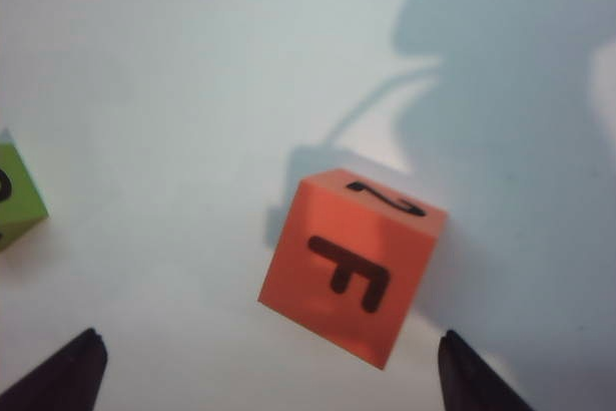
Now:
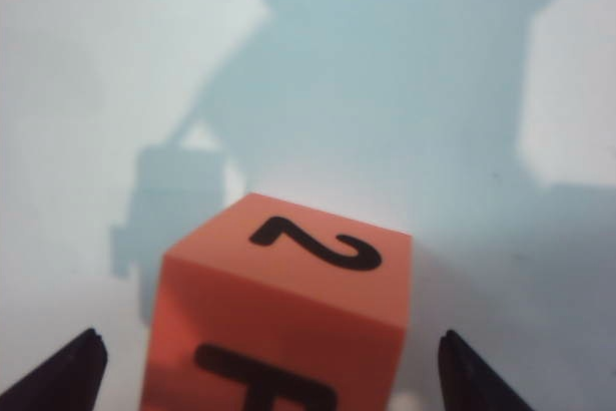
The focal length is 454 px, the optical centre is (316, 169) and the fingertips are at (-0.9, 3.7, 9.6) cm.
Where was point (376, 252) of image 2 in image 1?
[422, 211]
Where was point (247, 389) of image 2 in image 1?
[337, 266]
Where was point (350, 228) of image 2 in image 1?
[406, 198]
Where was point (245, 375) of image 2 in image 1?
[337, 257]
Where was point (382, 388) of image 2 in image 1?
[418, 272]
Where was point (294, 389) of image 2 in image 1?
[365, 269]
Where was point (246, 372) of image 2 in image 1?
[338, 255]
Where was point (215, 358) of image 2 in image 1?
[320, 245]
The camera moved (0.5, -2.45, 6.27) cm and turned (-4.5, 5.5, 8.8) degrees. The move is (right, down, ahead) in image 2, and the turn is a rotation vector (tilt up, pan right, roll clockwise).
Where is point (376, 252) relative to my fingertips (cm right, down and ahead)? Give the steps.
In image 1: (422, 211)
Lens distortion: small
Without the rotation = (422, 211) rotated by (4.5, -5.5, -8.8) degrees = (379, 162)
Shift in y = 162 - 252 = -90 px
Pixels from centre = 162 - 169 = -7 px
Depth = (focal length * move down - pixels from centre * move ahead) / shift = (454 * (-2.45) - (-7) * 6.27) / (-90) = (-1112.3 - (-43.89)) / (-90) = -1068.41 / (-90) = 11.9 cm
Right of the camera = (x - centre x) * depth / focal length = (376 - 316) * 11.9 / 454 = 1.6 cm
Down from the camera = (y - centre y) * depth / focal length = (252 - 169) * 11.9 / 454 = 2.2 cm
Offset = (right, down, depth) - fingertips = (1.6, 2.2, 11.9) - (-0.9, 3.7, 9.6) = (2.5, -1.5, 2.3) cm
Between the fingers? no
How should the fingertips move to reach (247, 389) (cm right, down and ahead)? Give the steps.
In image 1: (337, 266)
Lens distortion: small
Without the rotation = (337, 266) rotated by (4.5, -5.5, -8.8) degrees = (305, 228)
Shift in y = 228 - 389 = -161 px
Pixels from centre = 228 - 169 = 59 px
Depth = (focal length * move down - pixels from centre * move ahead) / shift = (454 * (-2.45) - 59 * 6.27) / (-161) = (-1112.3 - 369.93) / (-161) = -1482.23 / (-161) = 9.2 cm
Right of the camera = (x - centre x) * depth / focal length = (247 - 316) * 9.2 / 454 = -1.4 cm
Down from the camera = (y - centre y) * depth / focal length = (389 - 169) * 9.2 / 454 = 4.5 cm
Offset = (right, down, depth) - fingertips = (-1.4, 4.5, 9.2) - (-0.9, 3.7, 9.6) = (-0.5, 0.8, -0.4) cm
Between the fingers? yes
